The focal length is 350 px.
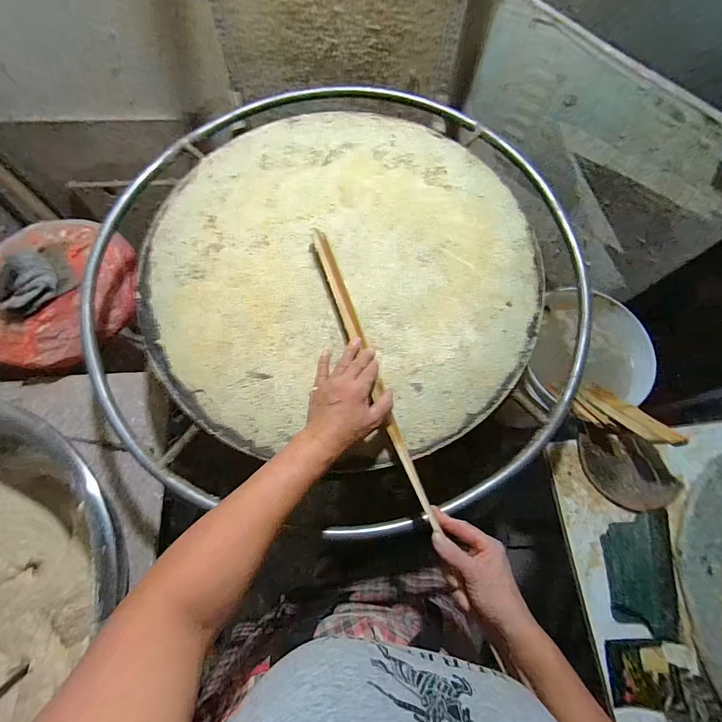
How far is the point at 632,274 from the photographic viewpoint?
0.811 m

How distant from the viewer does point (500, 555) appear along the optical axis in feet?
1.313

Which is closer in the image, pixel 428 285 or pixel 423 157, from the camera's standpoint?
pixel 428 285

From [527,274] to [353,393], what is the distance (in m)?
0.359

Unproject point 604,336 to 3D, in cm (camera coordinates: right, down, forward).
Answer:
(55.2, -5.6, 80.1)

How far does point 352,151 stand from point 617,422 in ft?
2.292

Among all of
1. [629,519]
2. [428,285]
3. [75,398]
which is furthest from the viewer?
[75,398]

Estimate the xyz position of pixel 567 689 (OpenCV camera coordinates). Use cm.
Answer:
(19.0, 30.2, 32.4)

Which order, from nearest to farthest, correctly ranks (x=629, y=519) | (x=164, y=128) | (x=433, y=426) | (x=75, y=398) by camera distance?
(x=433, y=426), (x=629, y=519), (x=75, y=398), (x=164, y=128)

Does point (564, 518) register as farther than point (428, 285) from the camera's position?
Yes

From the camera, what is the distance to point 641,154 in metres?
0.689

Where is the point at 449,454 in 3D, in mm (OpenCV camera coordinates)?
(249, 264, 992)

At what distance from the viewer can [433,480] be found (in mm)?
1033

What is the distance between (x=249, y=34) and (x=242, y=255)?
0.496m

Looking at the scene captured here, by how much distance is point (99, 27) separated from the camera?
67.7cm

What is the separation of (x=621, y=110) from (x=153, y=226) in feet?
2.880

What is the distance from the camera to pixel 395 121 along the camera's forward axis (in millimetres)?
675

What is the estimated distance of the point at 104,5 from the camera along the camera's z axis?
652 millimetres

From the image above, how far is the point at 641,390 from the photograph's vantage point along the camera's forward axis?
745 mm

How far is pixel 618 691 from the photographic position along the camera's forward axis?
0.548 meters

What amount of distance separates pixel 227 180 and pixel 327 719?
0.701 m

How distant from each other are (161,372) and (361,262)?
0.345 metres

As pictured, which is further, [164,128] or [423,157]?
[164,128]
